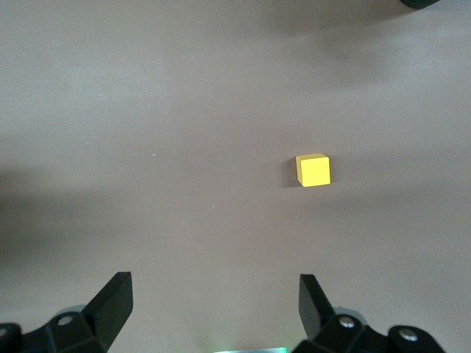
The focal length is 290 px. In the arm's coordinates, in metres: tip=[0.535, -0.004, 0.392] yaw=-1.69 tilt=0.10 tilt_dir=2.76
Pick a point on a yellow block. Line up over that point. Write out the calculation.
Yellow block: at (313, 167)
Where the gripper would land: (234, 166)
Error right in the picture ≈ 0.138 m
Error up in the picture ≈ 0.004 m
Picture right, in the arm's axes = (cos(yaw), sin(yaw)) = (cos(-1.69), sin(-1.69)) = (-0.119, -0.993)
Picture up, in the arm's axes = (-sin(yaw), cos(yaw)) = (0.993, -0.119)
Move = error right · picture right + error up · picture up = 0.138 · (-0.119, -0.993) + 0.004 · (0.993, -0.119) = (-0.012, -0.138) m
Goal = tip + move = (0.535, -0.004) + (-0.012, -0.138) = (0.523, -0.142) m
Length of the move = √((-0.012)² + (-0.138)²) = 0.139 m
Lined up before the move (within 0.02 m)? 0.139 ≥ 0.02, so no
